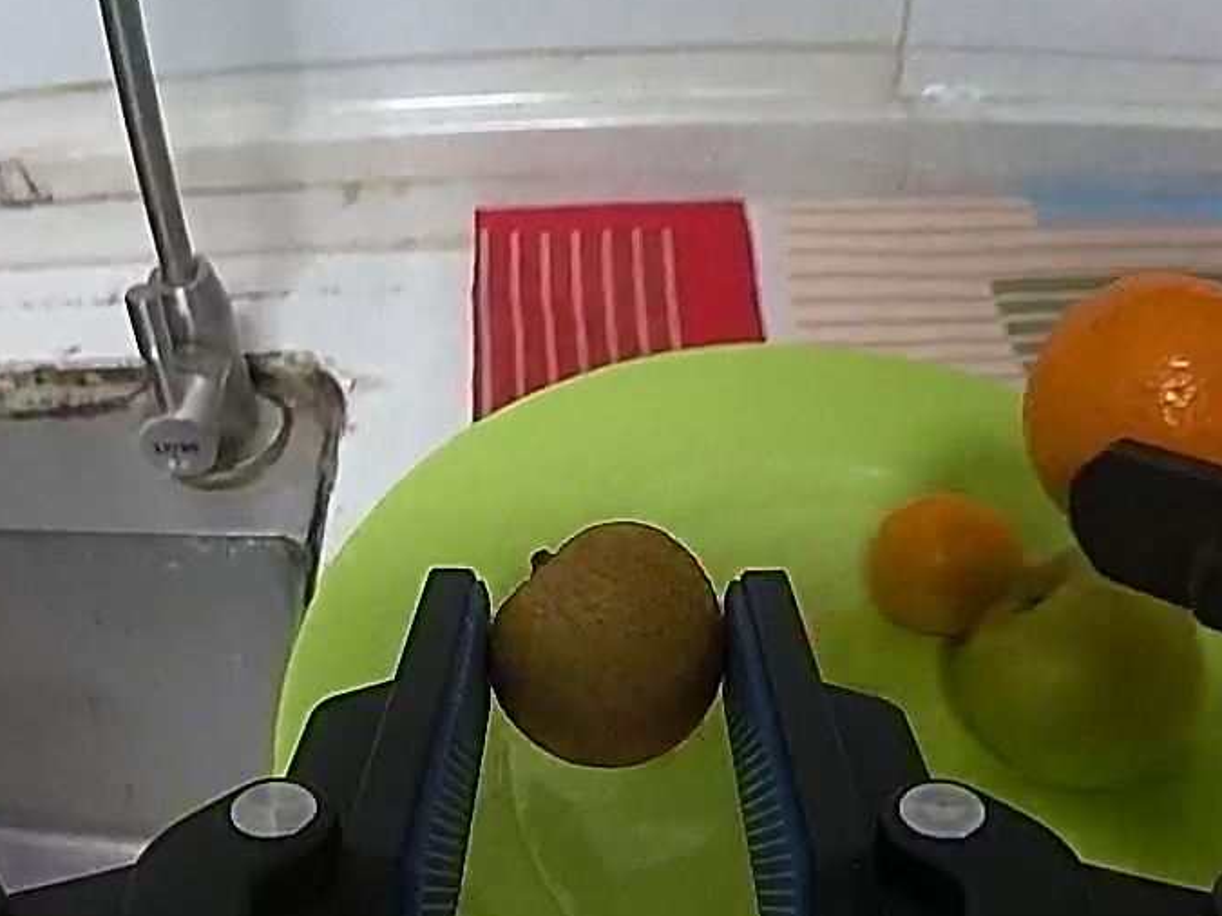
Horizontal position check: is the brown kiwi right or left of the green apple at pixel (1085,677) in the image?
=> Left
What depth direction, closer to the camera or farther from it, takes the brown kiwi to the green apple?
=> Farther
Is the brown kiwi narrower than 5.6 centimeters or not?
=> Yep
